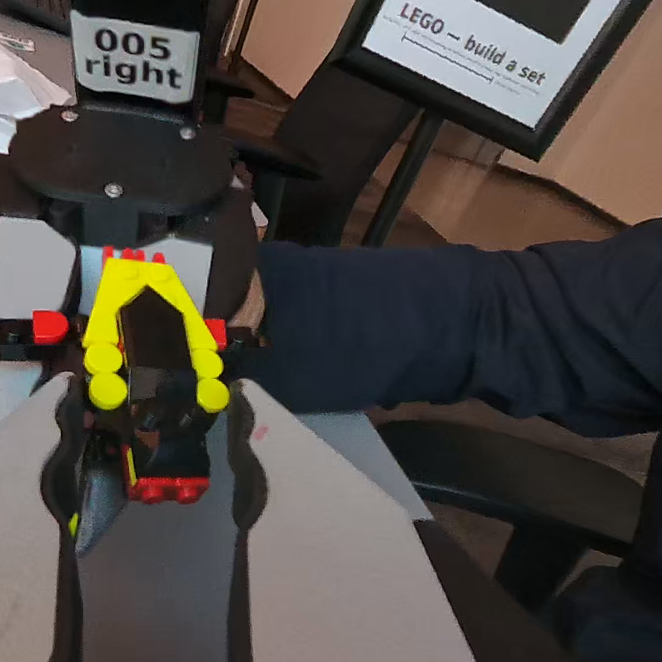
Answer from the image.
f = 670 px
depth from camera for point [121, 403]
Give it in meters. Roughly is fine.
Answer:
0.13 m
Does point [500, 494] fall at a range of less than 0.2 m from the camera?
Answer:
No
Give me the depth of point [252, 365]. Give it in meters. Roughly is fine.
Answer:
0.34 m
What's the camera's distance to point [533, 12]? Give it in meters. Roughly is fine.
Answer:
0.74 m
